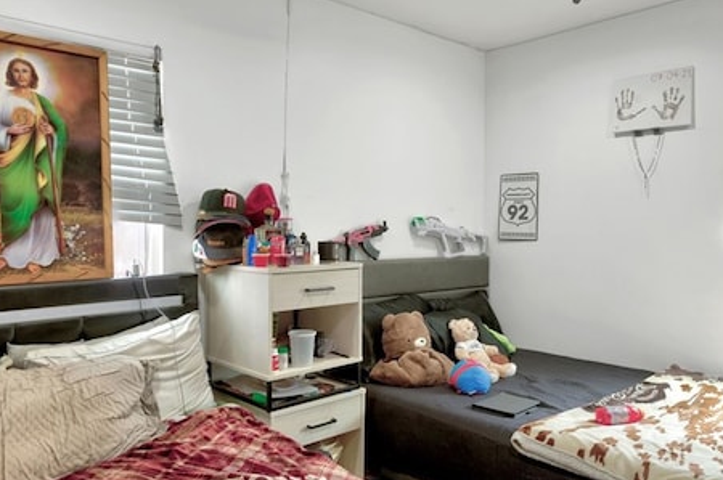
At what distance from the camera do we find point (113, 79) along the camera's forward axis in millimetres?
2337

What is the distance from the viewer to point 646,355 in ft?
10.5

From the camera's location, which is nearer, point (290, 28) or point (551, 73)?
point (290, 28)

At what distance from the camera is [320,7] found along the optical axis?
3052 mm

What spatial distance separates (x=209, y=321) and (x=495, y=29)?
7.96 feet

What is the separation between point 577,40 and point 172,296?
108 inches

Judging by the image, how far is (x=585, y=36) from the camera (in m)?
3.47

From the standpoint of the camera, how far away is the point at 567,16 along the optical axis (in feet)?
10.9

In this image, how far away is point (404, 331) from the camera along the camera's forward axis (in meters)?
2.94

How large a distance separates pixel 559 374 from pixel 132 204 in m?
2.27

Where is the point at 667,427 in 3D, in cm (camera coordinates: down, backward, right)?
(70, -211, 113)

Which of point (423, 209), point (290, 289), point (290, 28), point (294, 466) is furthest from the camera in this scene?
point (423, 209)

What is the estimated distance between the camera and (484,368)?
2.81 metres

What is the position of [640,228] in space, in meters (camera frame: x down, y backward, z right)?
(-0.06, -3.24, 1.56)

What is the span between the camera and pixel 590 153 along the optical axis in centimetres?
346

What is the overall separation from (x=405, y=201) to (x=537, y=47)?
1322 mm

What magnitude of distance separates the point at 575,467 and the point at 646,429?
0.32 metres

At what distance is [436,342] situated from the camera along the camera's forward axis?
309cm

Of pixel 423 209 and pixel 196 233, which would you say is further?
pixel 423 209

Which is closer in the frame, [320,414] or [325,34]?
[320,414]

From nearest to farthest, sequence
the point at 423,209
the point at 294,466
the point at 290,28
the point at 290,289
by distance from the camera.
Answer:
1. the point at 294,466
2. the point at 290,289
3. the point at 290,28
4. the point at 423,209

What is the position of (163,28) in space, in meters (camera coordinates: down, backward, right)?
(-0.90, -2.48, -0.84)

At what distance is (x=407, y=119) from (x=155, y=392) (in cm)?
217
